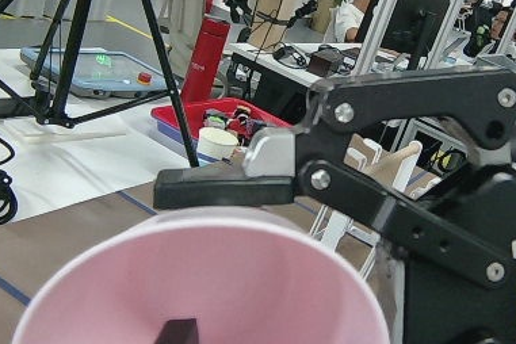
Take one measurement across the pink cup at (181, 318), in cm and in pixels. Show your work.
Physical size ≈ 8.4 cm
Edges: (22, 318), (382, 318)
Apparent size = 382 - 22 = 360 px
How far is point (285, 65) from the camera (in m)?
2.23
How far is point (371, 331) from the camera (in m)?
0.16
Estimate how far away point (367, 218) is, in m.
0.18
